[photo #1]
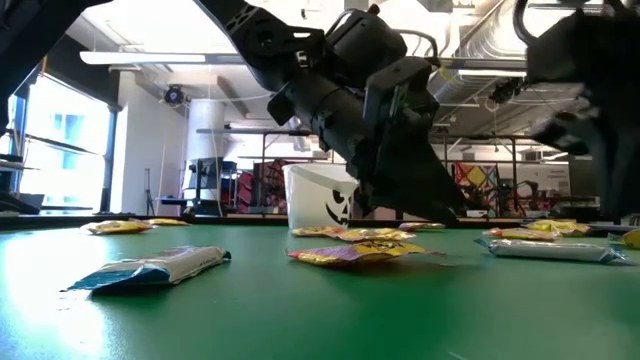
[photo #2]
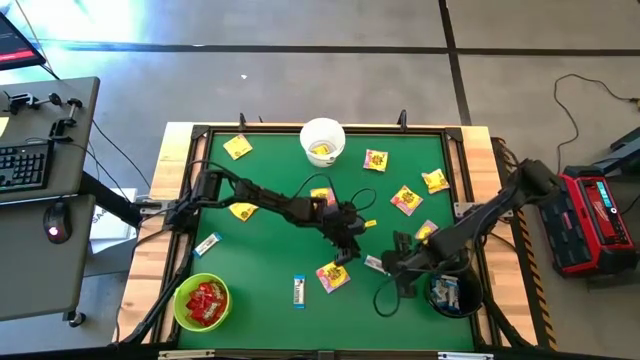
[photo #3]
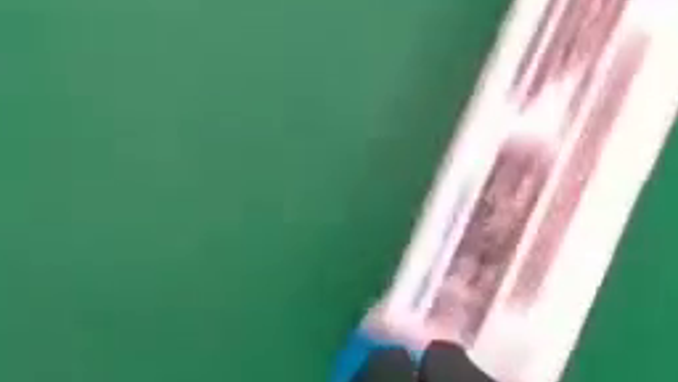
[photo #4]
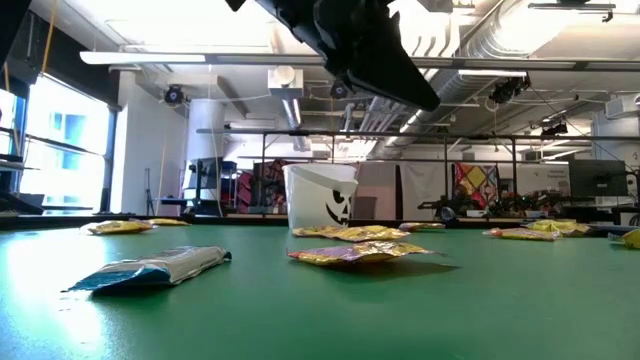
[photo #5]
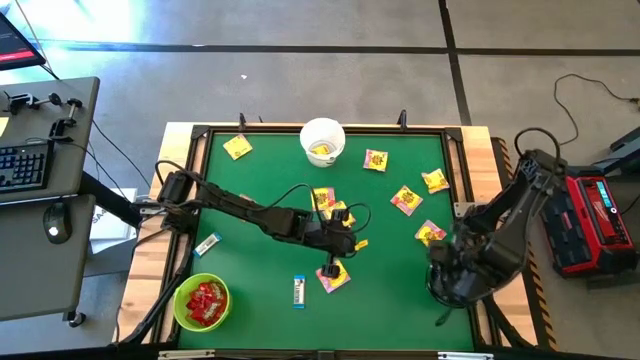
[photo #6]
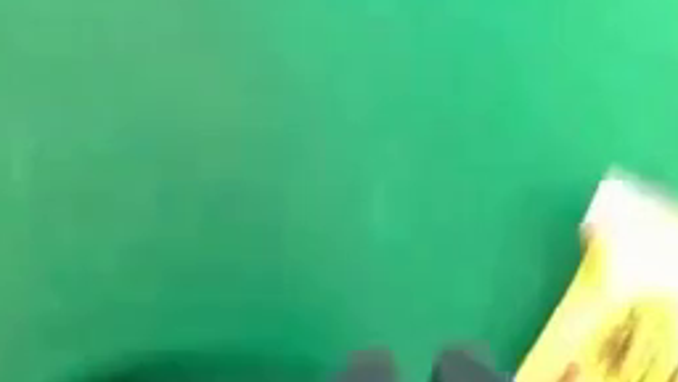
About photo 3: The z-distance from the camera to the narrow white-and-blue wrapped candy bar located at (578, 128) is 13.7 cm.
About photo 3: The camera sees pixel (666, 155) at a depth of 14.3 cm.
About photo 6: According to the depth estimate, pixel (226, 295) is 25.0 cm from the camera.
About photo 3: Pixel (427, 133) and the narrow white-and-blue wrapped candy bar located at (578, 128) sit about 2.5 cm from each other.
